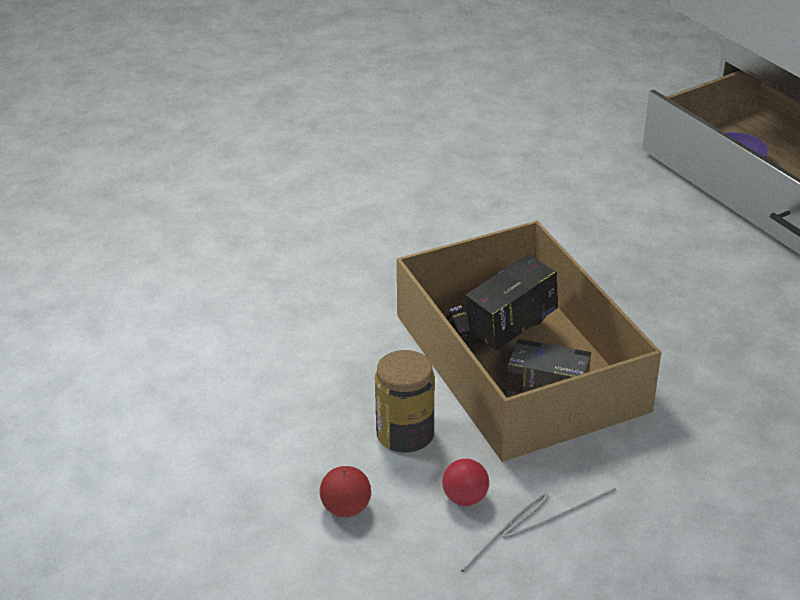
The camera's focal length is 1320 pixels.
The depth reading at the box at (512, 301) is 198 centimeters.
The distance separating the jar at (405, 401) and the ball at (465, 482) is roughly 15 centimeters.
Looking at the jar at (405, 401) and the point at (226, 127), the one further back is the point at (226, 127).
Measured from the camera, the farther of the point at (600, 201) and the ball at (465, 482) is the point at (600, 201).
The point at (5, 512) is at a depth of 187 centimeters.
